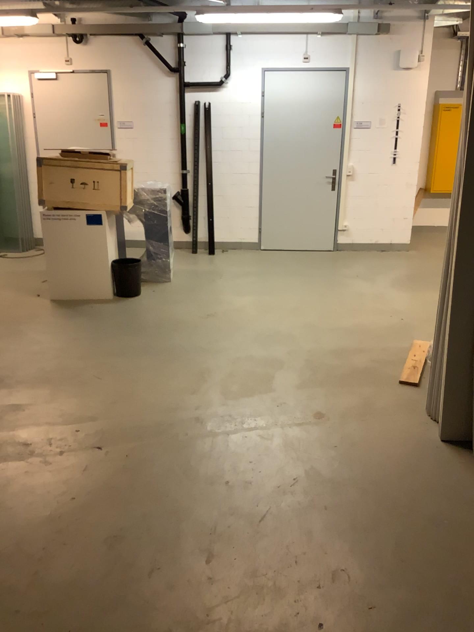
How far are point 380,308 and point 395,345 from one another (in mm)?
889

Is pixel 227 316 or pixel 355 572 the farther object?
pixel 227 316

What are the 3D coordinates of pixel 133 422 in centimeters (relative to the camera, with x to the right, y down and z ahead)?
(-59, 65, 305)

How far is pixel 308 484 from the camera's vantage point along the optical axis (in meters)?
2.52

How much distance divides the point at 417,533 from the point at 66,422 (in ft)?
6.37

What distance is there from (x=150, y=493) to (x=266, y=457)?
0.63m

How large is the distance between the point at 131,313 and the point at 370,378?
229 cm

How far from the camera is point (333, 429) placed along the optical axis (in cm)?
298

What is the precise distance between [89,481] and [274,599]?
1.08 meters

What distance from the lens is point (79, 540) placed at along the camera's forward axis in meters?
2.18

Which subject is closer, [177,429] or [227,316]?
[177,429]

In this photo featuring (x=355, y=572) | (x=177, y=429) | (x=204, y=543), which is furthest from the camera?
(x=177, y=429)

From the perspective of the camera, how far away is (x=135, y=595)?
1928 mm

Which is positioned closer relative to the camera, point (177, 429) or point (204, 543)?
point (204, 543)

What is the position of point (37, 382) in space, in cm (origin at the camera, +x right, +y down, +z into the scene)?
(-132, 49, 351)

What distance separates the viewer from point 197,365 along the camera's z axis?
3.78m

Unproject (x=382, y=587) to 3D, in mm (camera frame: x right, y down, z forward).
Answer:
(542, 1030, 1954)

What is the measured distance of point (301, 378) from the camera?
3.60 metres

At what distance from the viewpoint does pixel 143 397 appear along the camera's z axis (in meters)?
3.33

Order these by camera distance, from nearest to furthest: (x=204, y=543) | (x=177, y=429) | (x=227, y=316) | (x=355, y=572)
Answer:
1. (x=355, y=572)
2. (x=204, y=543)
3. (x=177, y=429)
4. (x=227, y=316)

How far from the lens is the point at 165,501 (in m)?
2.41

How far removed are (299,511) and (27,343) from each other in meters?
2.72

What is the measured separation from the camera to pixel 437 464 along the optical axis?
2674mm
